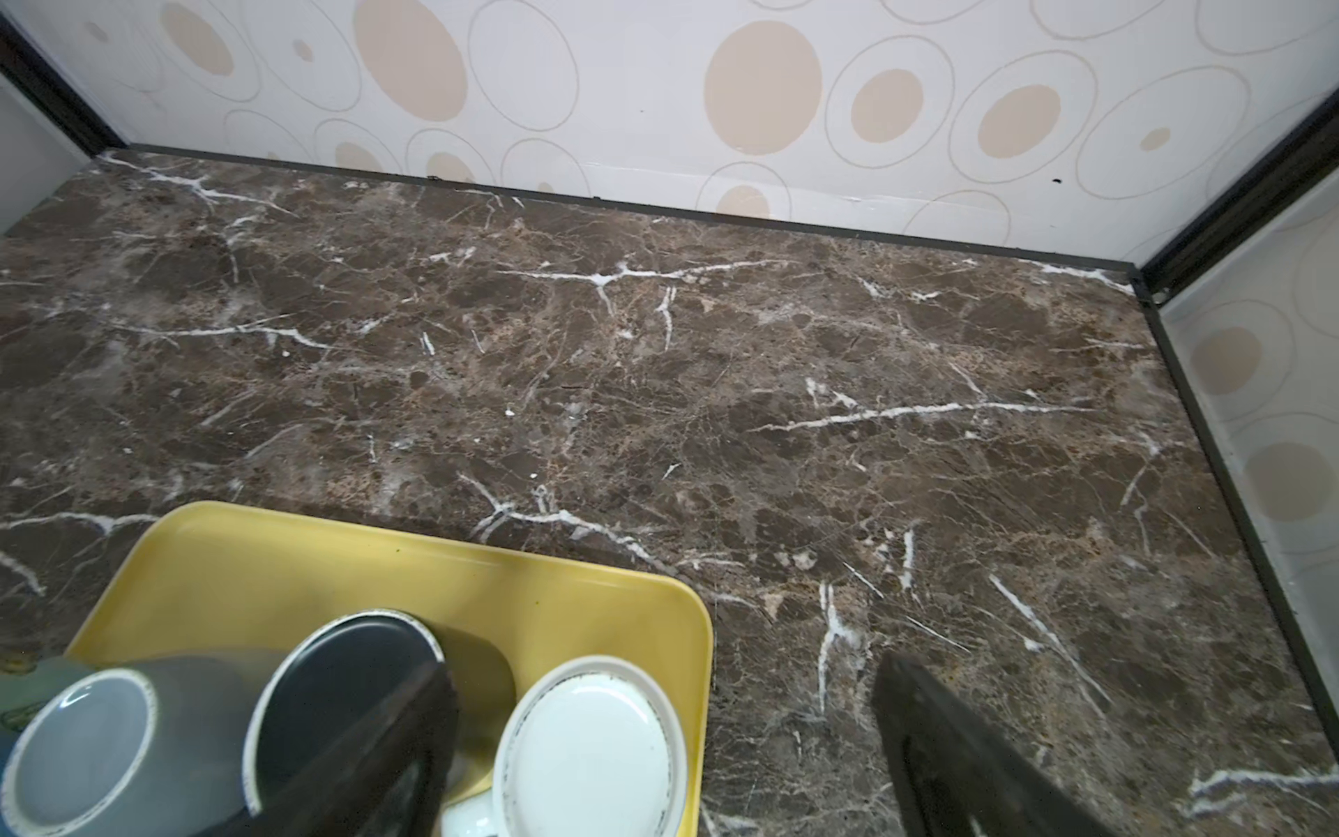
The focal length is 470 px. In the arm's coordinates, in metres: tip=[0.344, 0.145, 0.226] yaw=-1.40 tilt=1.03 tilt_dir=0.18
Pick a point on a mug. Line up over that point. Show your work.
Mug: at (593, 751)
Spot straight below the gripper: (667, 708)
Offset right in the image ~ -0.032 m
Offset up in the image ~ -0.015 m
Image right, in the arm's axes = (cos(yaw), sin(yaw)) = (cos(-1.40), sin(-1.40)) = (0.170, -0.985)
Image up, in the arm's axes = (-sin(yaw), cos(yaw)) = (0.985, 0.170)
Move = offset right * image right + offset up * image up = -0.032 * (0.170, -0.985) + (-0.015) * (0.985, 0.170) = (-0.020, 0.029) m
Target = tip + move = (0.344, 0.145) + (-0.020, 0.029) = (0.324, 0.174) m
Length of the move = sqrt((-0.020)**2 + 0.029**2) = 0.035 m
Lined up to begin with (within 0.02 m)? 0.035 >= 0.02, so no
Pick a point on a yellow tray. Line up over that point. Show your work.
Yellow tray: at (234, 577)
Spot straight below the gripper: (667, 708)
Offset right in the image ~ -0.287 m
Offset up in the image ~ 0.074 m
Image right, in the arm's axes = (cos(yaw), sin(yaw)) = (cos(-1.40), sin(-1.40)) = (0.170, -0.985)
Image up, in the arm's axes = (-sin(yaw), cos(yaw)) = (0.985, 0.170)
Move = offset right * image right + offset up * image up = -0.287 * (0.170, -0.985) + 0.074 * (0.985, 0.170) = (0.024, 0.295) m
Target = tip + move = (0.344, 0.145) + (0.024, 0.295) = (0.368, 0.440) m
Length of the move = sqrt(0.024**2 + 0.295**2) = 0.296 m
Lined up to begin with (within 0.02 m)? 0.296 >= 0.02, so no
